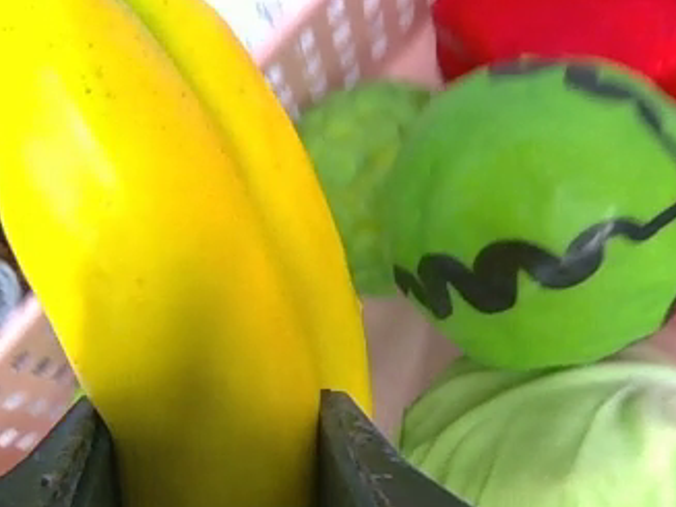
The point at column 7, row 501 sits 9.0 centimeters from the camera.
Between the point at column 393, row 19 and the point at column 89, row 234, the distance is 24.5 centimeters.
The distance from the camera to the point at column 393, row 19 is 33.2 centimeters.
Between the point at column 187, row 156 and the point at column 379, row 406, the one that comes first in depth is the point at column 187, row 156.
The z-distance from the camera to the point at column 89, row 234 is 10.6 centimeters.
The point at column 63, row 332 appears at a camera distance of 11.6 centimeters.
